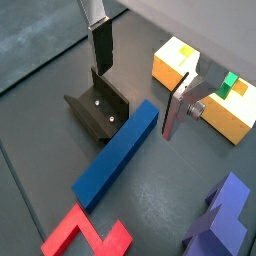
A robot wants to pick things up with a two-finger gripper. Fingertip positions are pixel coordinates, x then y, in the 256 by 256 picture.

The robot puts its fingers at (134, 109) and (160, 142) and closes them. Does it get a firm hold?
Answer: No

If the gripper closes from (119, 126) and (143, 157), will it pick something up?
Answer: Yes

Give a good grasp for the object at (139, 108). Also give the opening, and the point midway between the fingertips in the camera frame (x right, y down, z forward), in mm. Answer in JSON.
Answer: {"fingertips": [[115, 127], [143, 161]], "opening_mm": 82, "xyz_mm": [8, 24, 322]}

